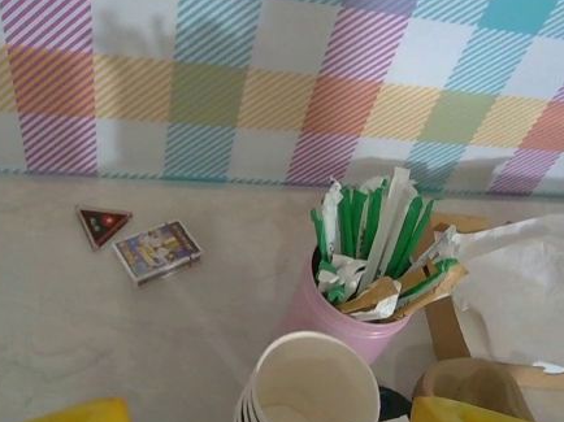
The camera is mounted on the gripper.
Is the small card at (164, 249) slimmer than 0.03 metres? No.
Which way must the small card move to be centred horizontally in the photo, right or left? Right.
